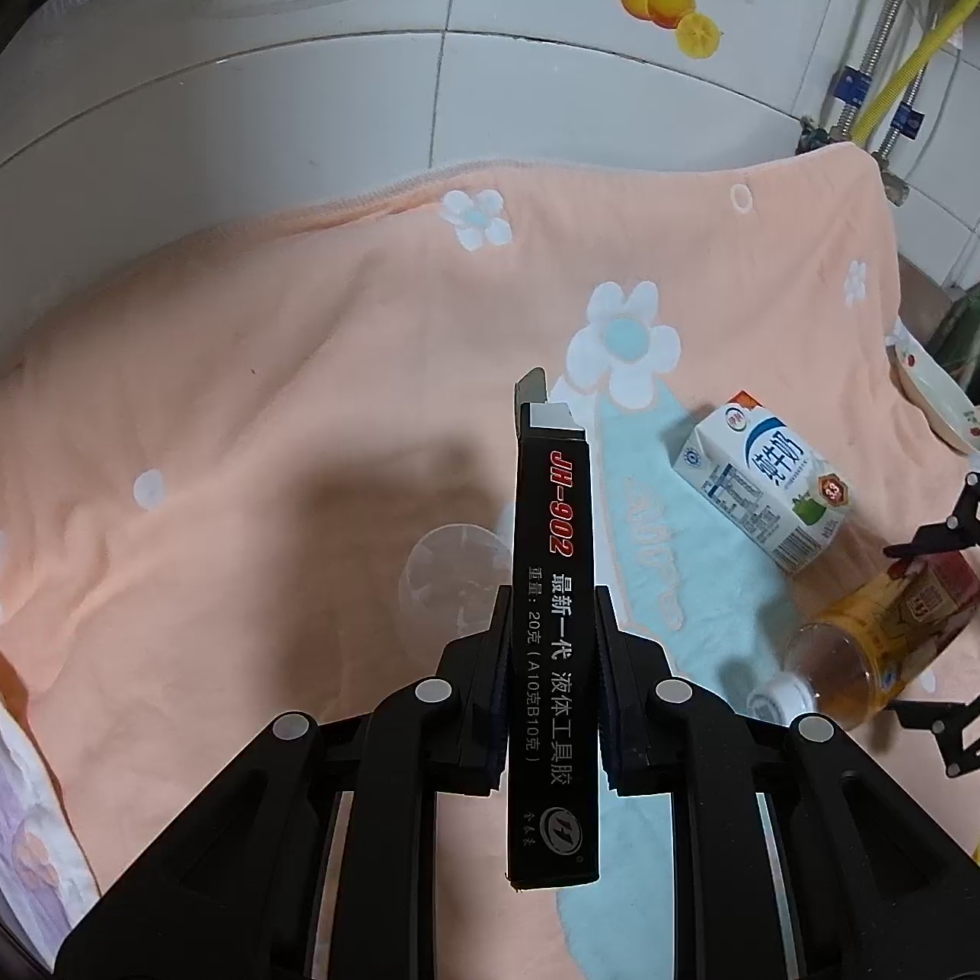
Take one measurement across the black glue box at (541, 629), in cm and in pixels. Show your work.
Physical span ≈ 1.8 cm
Endpoints: (512, 629), (595, 629)
Span in pixels = 595 - 512 = 83 px
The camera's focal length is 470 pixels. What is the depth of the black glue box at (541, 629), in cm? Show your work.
Depth = focal length · physical span / span in pixels = 470 · 1.8 / 83 = 10.2 cm
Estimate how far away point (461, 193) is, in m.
0.206
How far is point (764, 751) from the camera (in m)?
0.069
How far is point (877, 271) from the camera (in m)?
0.352
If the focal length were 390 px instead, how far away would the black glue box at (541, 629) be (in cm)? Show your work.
Depth = focal length · physical span / span in pixels = 390 · 1.8 / 83 = 8.5 cm
